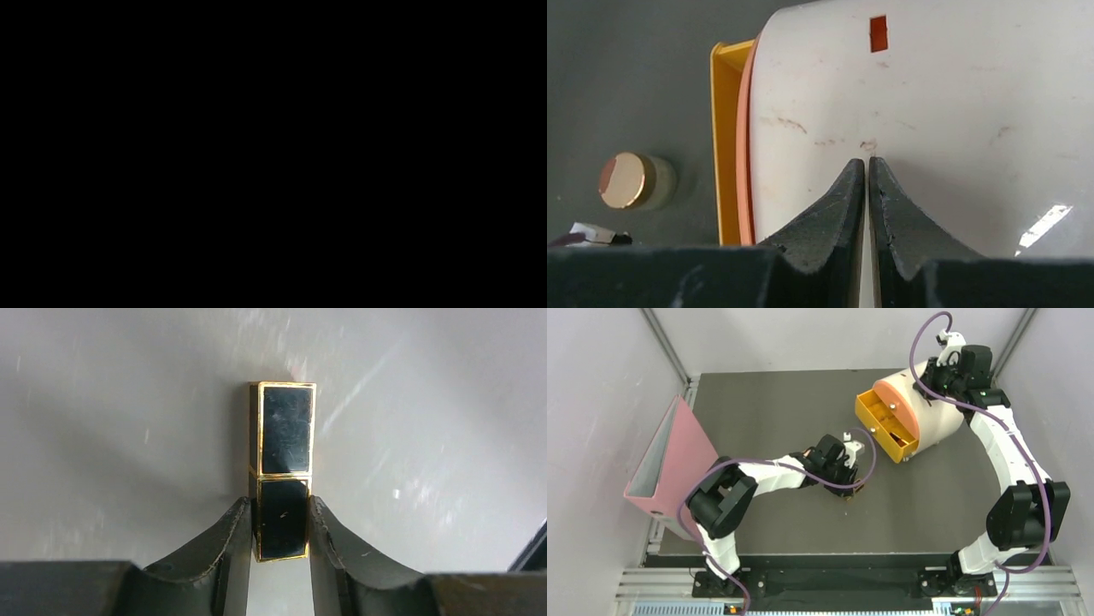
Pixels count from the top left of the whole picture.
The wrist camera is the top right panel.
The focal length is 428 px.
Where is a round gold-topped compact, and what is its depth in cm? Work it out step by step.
Pixel: (628, 180)
Edge pixels: (633, 208), (641, 155)
Size in the image = sqrt((641 - 633)^2 + (208 - 155)^2) = 54 px
True size: about 5.3 cm
Depth = focal length * true size / size in the image = 428 * 5.3 / 54 = 42.0 cm
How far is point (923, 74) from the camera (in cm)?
16.0
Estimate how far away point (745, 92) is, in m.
0.176
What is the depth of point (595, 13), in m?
0.542
